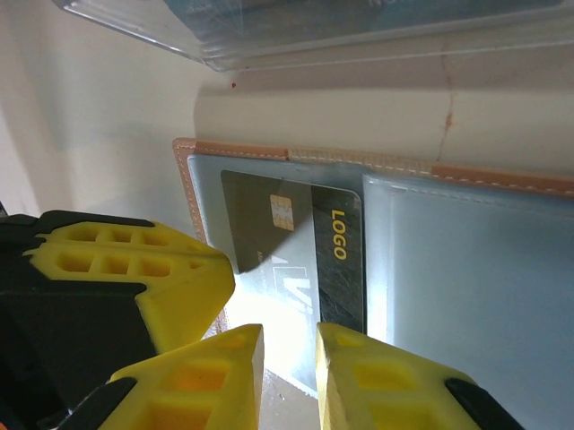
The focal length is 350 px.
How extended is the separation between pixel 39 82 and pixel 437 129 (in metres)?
0.258

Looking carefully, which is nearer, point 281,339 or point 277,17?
point 277,17

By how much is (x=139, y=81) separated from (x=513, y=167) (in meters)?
0.143

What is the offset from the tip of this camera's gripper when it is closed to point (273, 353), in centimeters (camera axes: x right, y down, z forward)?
(-0.6, 2.9, 6.6)

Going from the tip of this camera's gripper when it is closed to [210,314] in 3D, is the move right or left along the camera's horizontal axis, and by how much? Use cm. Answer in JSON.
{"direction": "left", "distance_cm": 2.9}

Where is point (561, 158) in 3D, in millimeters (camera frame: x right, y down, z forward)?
(52, -11, 66)

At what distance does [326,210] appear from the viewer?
104 mm

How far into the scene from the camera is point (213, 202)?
0.139 m

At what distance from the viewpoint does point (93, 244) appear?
0.121m

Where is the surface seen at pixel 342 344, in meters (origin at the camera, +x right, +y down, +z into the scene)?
(0.013, 0.029, 0.079)

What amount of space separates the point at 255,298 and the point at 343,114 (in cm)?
8.8

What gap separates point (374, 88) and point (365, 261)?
0.048 meters

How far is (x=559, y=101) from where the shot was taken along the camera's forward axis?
63mm

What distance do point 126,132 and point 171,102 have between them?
0.159 feet

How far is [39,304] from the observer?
0.094m

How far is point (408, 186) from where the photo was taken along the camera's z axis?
87 millimetres

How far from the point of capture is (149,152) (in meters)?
0.168

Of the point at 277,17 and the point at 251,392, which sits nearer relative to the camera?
the point at 251,392

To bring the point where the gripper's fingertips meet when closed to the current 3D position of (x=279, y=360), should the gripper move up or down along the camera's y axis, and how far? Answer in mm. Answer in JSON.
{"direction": "down", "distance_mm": 32}

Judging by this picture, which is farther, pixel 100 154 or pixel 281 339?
pixel 100 154

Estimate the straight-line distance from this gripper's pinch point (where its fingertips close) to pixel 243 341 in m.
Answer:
0.020

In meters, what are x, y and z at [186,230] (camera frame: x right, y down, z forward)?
(-0.048, 0.008, 0.173)

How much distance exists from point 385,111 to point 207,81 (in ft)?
0.219

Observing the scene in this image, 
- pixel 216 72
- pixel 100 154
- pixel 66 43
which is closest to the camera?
pixel 216 72

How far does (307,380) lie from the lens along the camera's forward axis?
15.1 cm

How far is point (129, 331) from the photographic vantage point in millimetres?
106

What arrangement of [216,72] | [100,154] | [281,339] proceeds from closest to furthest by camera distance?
[216,72] → [281,339] → [100,154]
